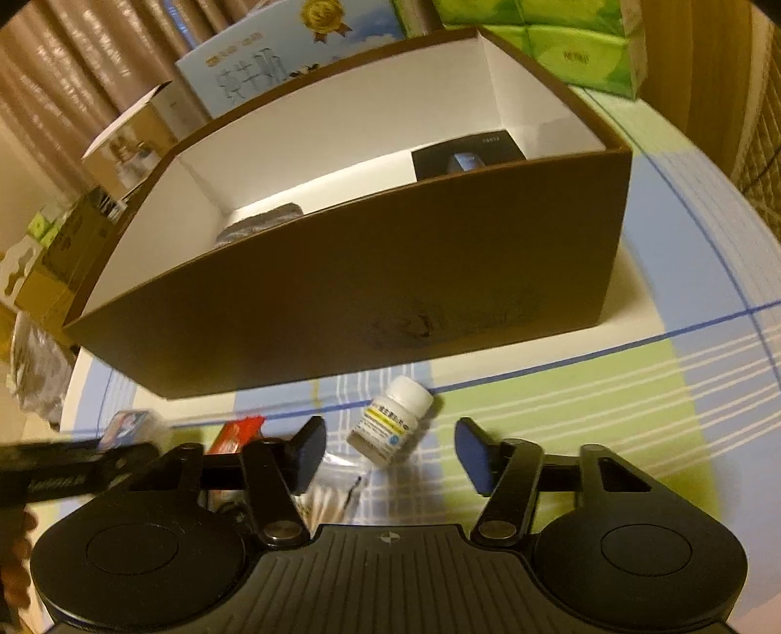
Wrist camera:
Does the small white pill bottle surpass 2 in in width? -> Nope
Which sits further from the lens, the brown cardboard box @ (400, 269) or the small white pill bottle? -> The small white pill bottle
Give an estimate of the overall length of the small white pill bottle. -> 1.8 in
